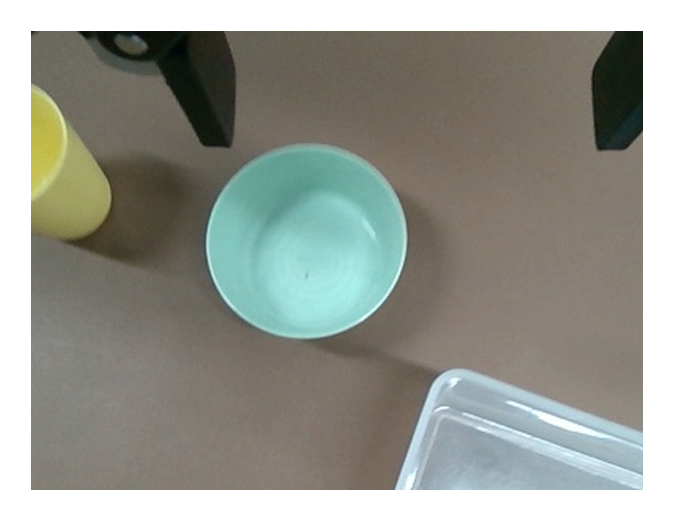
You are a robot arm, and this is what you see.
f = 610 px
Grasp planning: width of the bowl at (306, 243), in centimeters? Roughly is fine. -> 12
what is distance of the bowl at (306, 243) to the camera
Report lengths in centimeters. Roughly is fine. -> 41
